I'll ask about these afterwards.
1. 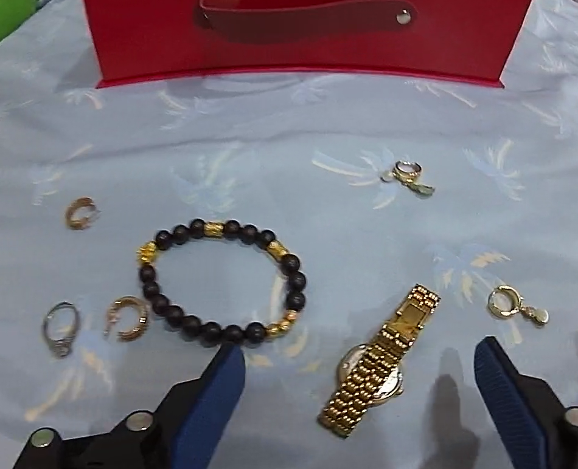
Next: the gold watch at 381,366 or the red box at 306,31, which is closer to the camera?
The gold watch.

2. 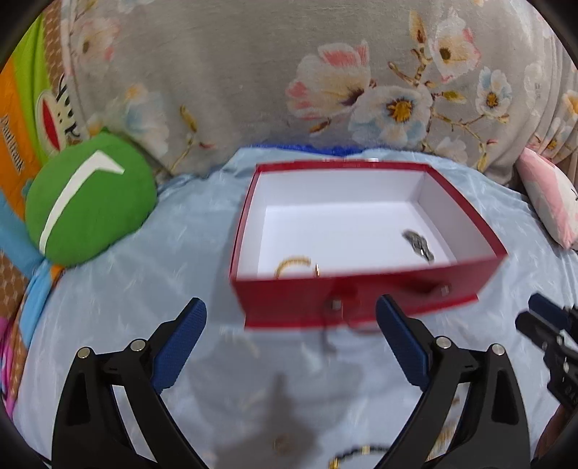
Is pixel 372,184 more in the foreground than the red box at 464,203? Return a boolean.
False

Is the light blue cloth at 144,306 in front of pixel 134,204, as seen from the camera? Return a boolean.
True

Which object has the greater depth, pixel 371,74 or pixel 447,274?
Pixel 371,74.

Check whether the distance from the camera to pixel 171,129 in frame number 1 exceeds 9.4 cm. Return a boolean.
True

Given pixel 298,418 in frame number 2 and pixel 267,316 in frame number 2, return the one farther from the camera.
Pixel 267,316 in frame number 2.

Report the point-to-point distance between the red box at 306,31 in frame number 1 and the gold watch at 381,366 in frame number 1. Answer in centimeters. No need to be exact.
About 21 cm.

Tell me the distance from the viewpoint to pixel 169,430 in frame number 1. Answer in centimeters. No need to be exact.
About 7 cm.

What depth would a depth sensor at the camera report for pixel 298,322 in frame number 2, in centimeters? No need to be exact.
About 23 cm.

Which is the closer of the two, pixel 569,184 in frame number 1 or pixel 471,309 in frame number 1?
Pixel 471,309 in frame number 1.

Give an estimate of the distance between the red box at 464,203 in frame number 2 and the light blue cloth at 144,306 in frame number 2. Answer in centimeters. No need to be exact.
About 49 cm.

